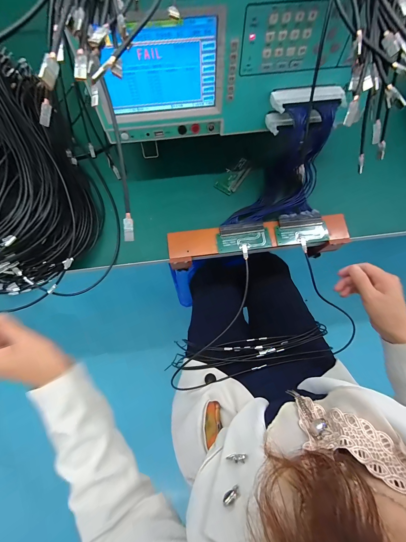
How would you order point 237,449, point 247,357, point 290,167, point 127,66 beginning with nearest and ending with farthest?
point 237,449, point 127,66, point 290,167, point 247,357

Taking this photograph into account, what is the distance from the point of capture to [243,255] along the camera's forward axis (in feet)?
1.34

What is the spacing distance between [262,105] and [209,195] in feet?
0.54

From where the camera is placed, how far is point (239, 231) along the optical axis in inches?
16.39

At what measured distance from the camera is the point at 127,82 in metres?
0.30

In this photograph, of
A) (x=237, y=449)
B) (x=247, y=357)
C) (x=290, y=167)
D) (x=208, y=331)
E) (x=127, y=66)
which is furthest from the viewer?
(x=208, y=331)

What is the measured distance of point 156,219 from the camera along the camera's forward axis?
0.44 m

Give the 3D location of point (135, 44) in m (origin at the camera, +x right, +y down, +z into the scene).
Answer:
(-0.081, -0.271, 0.268)

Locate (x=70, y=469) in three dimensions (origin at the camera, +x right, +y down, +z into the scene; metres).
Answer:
(-0.152, 0.228, 0.257)

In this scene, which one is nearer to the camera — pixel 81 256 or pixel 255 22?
pixel 255 22

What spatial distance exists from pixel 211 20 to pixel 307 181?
276 millimetres

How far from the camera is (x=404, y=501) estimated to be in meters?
0.17

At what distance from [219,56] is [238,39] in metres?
0.03

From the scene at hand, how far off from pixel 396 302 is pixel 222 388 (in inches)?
12.88

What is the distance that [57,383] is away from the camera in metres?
0.27

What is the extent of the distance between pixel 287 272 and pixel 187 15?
507mm

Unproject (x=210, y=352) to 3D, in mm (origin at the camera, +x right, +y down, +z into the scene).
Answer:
(16, 180, 492)

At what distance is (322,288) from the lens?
0.59 meters

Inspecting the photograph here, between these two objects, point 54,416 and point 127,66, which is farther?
point 127,66

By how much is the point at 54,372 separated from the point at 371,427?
13.58 inches

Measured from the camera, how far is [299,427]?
23.9cm

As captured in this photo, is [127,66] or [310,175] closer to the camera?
[127,66]

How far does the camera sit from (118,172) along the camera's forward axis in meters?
0.45
